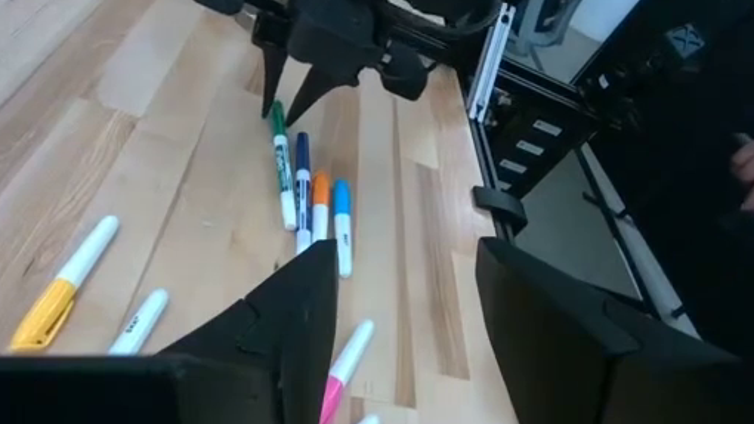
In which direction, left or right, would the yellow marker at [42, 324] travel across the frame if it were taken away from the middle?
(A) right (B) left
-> B
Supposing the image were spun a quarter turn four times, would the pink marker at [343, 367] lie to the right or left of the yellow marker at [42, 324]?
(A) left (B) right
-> B
